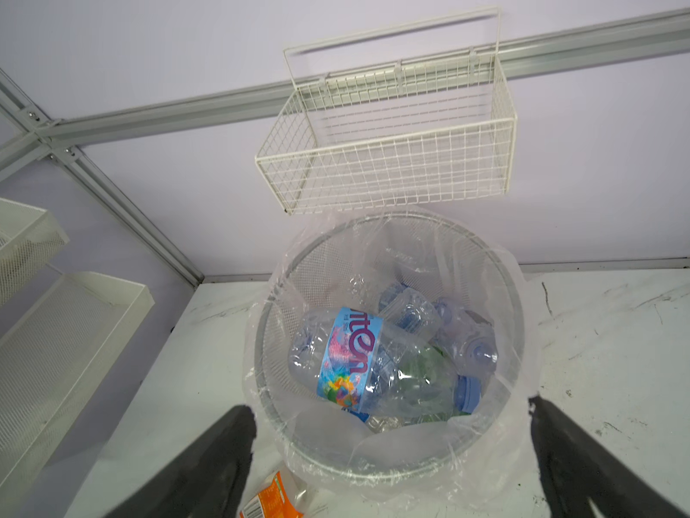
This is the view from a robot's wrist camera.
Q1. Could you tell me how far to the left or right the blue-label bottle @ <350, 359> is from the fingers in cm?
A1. Left by 3.5 centimeters

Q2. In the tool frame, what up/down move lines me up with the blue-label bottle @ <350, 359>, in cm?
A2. Down by 13.4 centimeters

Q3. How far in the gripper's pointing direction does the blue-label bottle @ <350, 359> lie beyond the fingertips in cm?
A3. 15.2 centimeters

